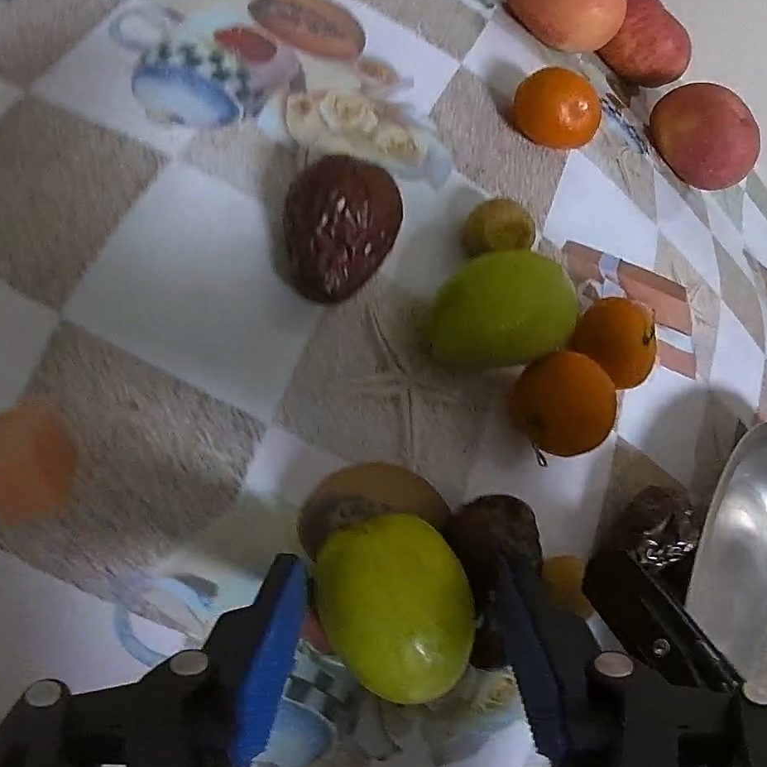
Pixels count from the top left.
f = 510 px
Suppose a robot must pull the green mango at (506, 307), not push it, so it ends up further off-centre in the image. Which side of the green mango at (506, 307) should the gripper hold, left or right?
Options: left | right
right

If a radar at the camera scanned the scene, which of the peach-coloured apple at (704, 131) or the dark wrinkled fruit at (341, 207) would give the longer echo delay?
Options: the dark wrinkled fruit | the peach-coloured apple
the peach-coloured apple

If you read the photo like a line of Hebrew text, does the peach-coloured apple at (704, 131) come after or before the middle?
Options: before | after
before

If the true camera distance of the green mango at (506, 307) were mistakenly recorded as the distance of the peach-coloured apple at (704, 131), would the recorded value for the peach-coloured apple at (704, 131) be too high or too low?
Options: too high | too low
too low

If objects are stored in an array ordered by image column, with index 0 at the left, which gets the last index: the green mango at (506, 307) or the peach-coloured apple at (704, 131)?
Options: the peach-coloured apple | the green mango
the peach-coloured apple

